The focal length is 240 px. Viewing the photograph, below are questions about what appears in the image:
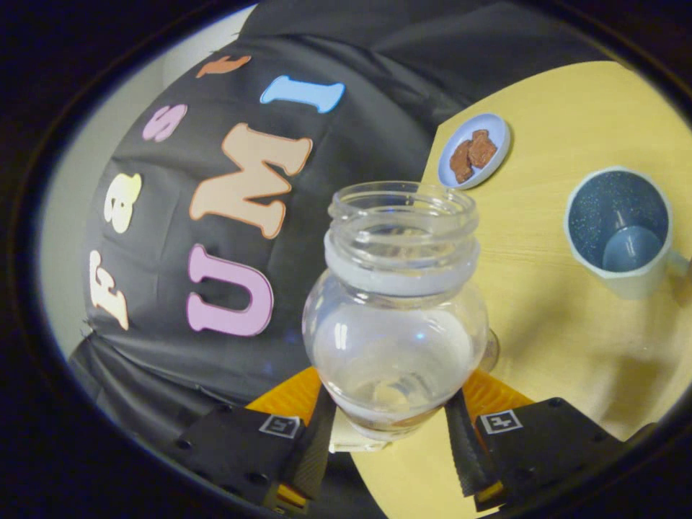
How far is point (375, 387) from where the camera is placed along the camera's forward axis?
0.234 ft

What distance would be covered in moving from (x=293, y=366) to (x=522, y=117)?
39.16 inches

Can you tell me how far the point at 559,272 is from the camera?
0.18 metres

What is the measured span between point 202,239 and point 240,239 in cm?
13.1

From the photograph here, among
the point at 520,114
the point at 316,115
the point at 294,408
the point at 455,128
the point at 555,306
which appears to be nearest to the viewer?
the point at 294,408

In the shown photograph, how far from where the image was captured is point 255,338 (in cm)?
69.5

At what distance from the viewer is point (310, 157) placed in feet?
2.14

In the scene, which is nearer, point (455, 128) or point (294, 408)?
point (294, 408)

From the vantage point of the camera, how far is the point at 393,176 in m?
0.69

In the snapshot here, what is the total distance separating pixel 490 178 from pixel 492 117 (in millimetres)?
170

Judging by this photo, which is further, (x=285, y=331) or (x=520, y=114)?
(x=285, y=331)

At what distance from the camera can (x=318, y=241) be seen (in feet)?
2.27

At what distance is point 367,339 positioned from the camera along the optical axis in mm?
72

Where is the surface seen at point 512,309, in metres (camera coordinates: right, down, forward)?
(0.202, 0.071, 0.233)

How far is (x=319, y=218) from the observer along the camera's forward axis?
2.233 ft

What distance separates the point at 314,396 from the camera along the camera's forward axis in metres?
0.10

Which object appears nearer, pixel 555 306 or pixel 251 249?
pixel 555 306

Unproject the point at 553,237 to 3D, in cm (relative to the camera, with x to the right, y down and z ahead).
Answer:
(24.2, -3.4, 19.8)

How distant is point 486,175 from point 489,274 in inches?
7.96

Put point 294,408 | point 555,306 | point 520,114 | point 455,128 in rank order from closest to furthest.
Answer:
point 294,408, point 555,306, point 520,114, point 455,128

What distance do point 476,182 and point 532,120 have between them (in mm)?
192

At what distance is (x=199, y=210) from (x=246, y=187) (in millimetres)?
173

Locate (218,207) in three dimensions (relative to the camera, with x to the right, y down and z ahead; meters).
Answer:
(-0.393, -0.177, 0.623)
